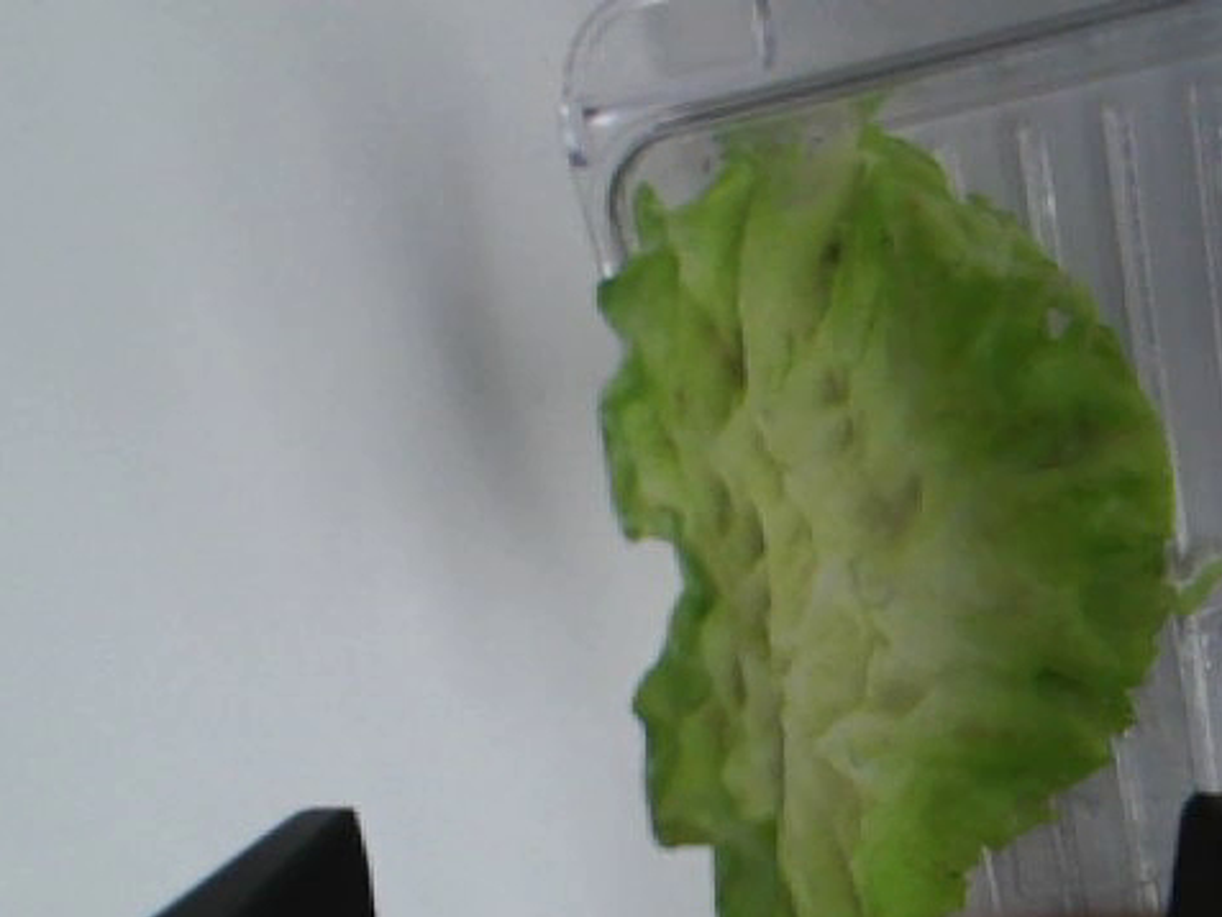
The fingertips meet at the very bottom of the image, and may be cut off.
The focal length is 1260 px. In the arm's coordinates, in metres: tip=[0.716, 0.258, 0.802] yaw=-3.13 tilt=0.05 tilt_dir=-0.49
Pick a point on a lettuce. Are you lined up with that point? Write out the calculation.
Lettuce: pixel (890, 616)
Spot straight below the gripper: (765, 891)
Gap right in the image: about 0.015 m
Gap up in the image: about 0.008 m
Image right, in the arm's axes = (cos(yaw), sin(yaw)) = (cos(-3.13), sin(-3.13)) = (-1.000, -0.012)
Image up, in the arm's axes = (-sin(yaw), cos(yaw)) = (0.012, -1.000)
Move = gap right * image right + gap up * image up = 0.015 * (-1.000, -0.012) + 0.008 * (0.012, -1.000) = (-0.015, -0.008) m
New position = tip + move = (0.716, 0.258) + (-0.015, -0.008) = (0.701, 0.250) m
Length of the move = sqrt((-0.015)^2 + (-0.008)^2) = 0.017 m
Lined up (within 0.02 m)? 0.017 < 0.02, so yes
